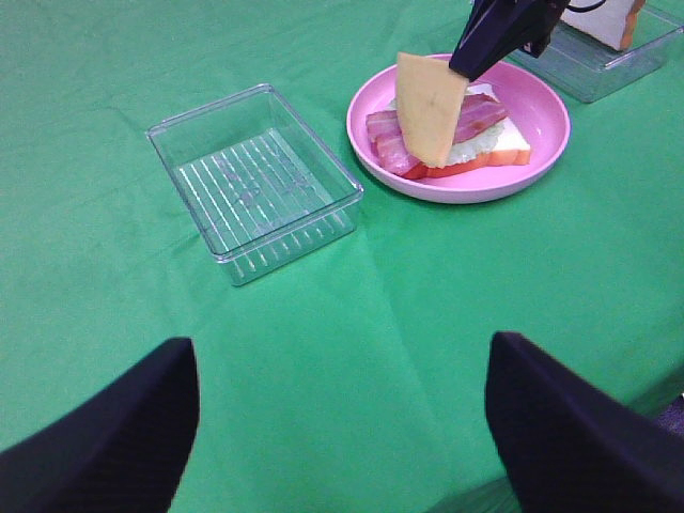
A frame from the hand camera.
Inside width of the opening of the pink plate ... 201 mm
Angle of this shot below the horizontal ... 52 degrees
